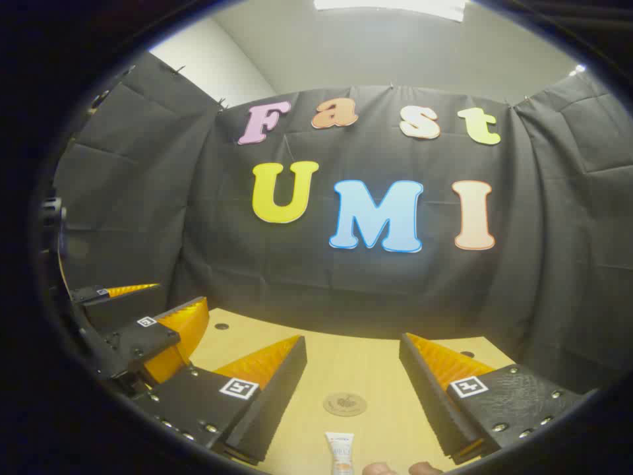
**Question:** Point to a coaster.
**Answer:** (x=345, y=403)

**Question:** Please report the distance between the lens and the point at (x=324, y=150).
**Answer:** It's 88.7 cm away.

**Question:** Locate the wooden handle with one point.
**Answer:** I can't answer that: there isn't a wooden handle in the photo.

